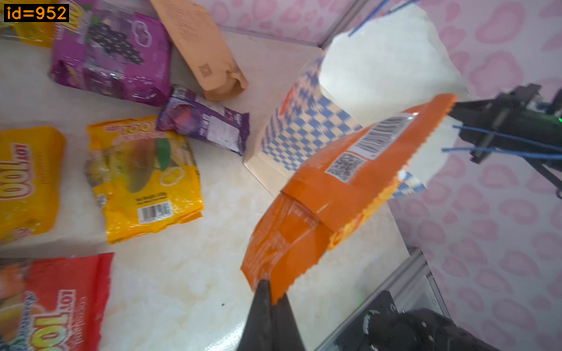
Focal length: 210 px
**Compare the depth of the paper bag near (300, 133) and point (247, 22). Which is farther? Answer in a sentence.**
Point (247, 22) is the farther one.

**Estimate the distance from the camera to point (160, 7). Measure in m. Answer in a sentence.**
The depth is 0.357 m.

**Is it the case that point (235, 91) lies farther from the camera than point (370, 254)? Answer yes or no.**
no

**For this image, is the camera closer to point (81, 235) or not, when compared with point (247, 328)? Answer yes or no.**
no

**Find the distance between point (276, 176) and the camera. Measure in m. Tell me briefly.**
Estimated at 0.441 m.

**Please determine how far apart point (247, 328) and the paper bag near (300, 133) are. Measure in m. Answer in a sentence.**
I'd say 0.242 m.

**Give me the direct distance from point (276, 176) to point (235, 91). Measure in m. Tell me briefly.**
Estimated: 0.202 m.

